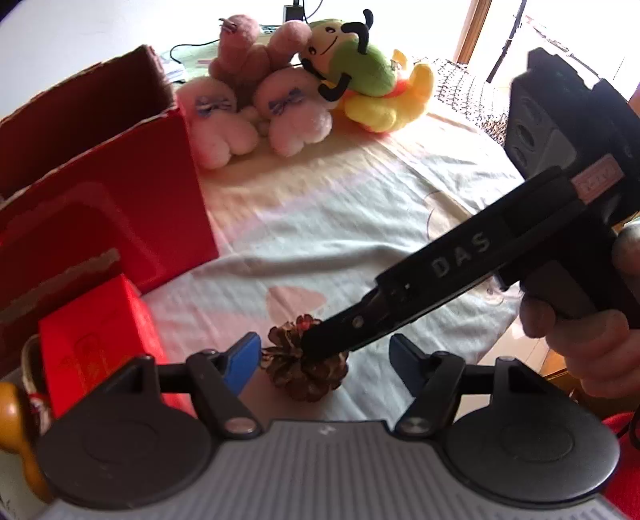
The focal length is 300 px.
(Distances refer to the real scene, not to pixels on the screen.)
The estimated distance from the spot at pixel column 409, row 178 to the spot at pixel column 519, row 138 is 0.170 m.
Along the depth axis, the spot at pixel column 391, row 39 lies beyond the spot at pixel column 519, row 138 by 0.689 m.
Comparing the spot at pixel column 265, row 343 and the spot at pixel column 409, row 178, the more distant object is the spot at pixel column 409, row 178.
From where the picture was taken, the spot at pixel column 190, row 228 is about 0.177 m away.
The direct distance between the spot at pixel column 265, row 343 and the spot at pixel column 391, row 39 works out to 1.097 m.
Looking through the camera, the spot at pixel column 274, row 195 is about 0.259 m away.
